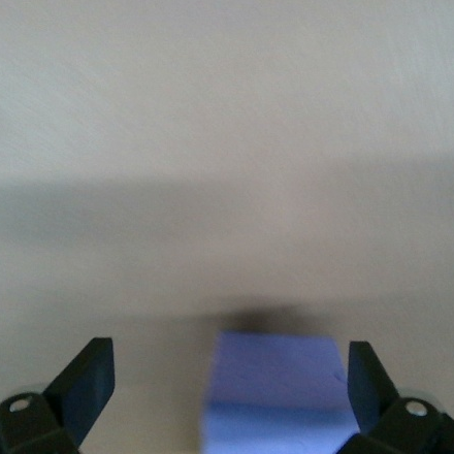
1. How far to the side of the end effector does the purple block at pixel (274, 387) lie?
Right by 0.017 m
